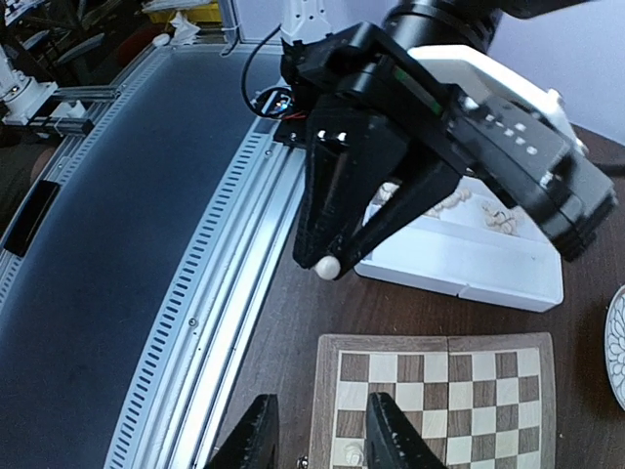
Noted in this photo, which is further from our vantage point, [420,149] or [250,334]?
[250,334]

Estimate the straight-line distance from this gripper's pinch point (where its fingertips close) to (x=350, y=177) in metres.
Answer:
0.086

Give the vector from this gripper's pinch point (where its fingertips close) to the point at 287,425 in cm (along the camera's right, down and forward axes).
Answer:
(-3.4, 15.8, 22.9)

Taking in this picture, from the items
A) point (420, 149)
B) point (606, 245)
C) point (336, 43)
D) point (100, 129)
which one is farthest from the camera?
point (100, 129)

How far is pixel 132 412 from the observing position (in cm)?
32.3

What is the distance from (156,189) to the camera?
48.1 cm

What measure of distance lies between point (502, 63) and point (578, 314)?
481 millimetres

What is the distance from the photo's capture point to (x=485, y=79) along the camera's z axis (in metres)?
0.092

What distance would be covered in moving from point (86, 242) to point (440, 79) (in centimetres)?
53.3

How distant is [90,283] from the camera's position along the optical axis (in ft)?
1.335

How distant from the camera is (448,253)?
406 millimetres

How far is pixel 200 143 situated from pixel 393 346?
431 mm

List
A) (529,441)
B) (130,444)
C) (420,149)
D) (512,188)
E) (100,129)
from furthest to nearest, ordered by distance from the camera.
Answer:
(100,129), (130,444), (529,441), (420,149), (512,188)

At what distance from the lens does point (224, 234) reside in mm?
436

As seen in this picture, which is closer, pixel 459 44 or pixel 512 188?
pixel 512 188

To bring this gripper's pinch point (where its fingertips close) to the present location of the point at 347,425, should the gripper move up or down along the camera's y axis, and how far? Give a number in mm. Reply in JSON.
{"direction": "down", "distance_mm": 143}

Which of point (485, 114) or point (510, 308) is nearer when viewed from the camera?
point (485, 114)

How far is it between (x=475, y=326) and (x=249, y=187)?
0.359m

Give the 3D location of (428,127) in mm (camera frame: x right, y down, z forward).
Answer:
(46, -43, 128)

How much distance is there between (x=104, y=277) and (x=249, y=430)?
450 millimetres

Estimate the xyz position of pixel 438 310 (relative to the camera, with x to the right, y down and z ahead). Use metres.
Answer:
(0.147, 0.095, 0.376)

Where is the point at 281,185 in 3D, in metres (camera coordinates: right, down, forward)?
(-0.051, -0.067, 0.474)

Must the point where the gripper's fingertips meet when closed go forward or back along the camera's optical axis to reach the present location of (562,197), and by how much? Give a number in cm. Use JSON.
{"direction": "back", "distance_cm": 2.9}

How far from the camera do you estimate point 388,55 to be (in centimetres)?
11.4

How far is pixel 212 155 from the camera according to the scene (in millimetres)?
506

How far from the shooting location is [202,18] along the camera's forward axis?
2.321ft

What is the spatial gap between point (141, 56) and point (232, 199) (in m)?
0.595
